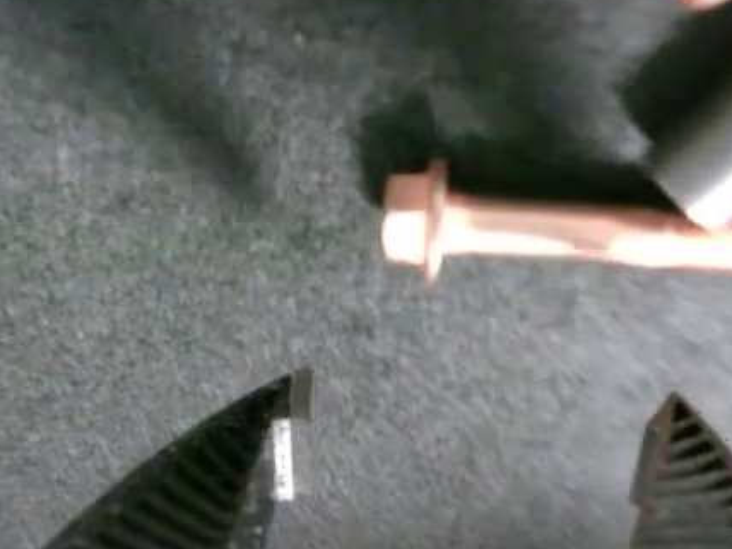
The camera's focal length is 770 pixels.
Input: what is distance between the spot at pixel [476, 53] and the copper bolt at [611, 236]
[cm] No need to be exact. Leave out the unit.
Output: 4
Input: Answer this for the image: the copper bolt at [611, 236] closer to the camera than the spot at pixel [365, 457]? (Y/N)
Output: Y
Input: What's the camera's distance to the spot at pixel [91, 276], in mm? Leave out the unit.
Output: 154
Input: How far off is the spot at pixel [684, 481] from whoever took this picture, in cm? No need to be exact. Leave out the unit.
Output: 10
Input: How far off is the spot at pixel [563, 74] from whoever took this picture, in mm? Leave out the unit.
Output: 120
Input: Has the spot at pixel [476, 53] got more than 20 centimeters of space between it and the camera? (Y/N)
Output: N
